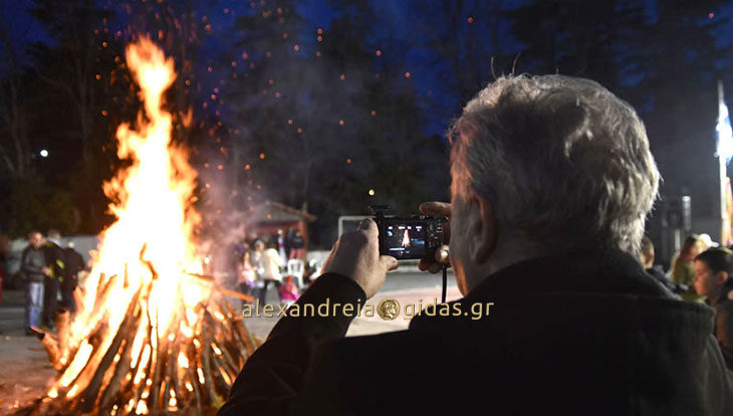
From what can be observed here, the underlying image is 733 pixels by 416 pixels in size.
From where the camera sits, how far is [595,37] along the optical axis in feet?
84.7

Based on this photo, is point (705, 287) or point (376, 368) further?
point (705, 287)

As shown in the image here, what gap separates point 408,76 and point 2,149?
61.2 ft

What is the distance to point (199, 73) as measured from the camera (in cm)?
2003

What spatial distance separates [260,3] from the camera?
25047 millimetres

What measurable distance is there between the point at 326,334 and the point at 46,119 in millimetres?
30019

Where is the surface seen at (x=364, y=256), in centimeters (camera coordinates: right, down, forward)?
(0, 11, 133)

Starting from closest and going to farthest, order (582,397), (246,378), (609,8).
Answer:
(582,397)
(246,378)
(609,8)

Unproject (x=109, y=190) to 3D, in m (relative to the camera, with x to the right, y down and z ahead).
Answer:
(-8.93, -0.61, 20.94)

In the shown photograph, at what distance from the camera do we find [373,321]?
10.9m

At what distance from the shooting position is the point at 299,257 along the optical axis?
20.2 metres

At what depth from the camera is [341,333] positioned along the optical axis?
1188 millimetres

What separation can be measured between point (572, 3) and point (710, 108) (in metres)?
7.79

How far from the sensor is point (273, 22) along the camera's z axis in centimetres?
2552

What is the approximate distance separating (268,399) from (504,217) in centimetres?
53

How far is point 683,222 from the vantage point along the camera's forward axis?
1764 centimetres

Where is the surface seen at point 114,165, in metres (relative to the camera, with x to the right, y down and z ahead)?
(-9.36, -1.59, 22.41)

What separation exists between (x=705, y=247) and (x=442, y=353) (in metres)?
6.73

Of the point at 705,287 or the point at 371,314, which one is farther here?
the point at 705,287

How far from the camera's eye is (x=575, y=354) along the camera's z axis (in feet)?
3.08

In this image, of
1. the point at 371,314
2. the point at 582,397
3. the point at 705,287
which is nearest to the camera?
the point at 582,397

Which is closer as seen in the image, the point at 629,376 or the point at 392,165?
the point at 629,376

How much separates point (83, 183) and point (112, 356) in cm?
2133
